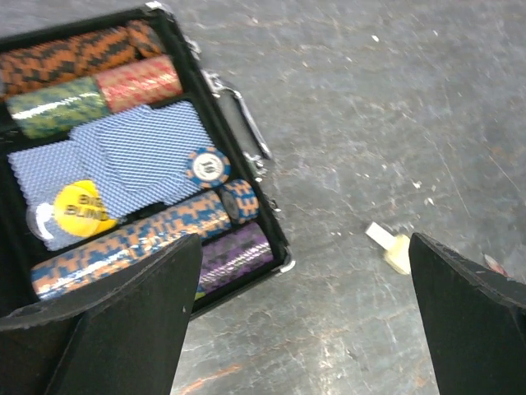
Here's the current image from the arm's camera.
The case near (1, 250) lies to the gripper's left.
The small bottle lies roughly 0.251 meters from the fingertips.
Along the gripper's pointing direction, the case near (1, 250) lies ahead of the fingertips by 0.062 meters.
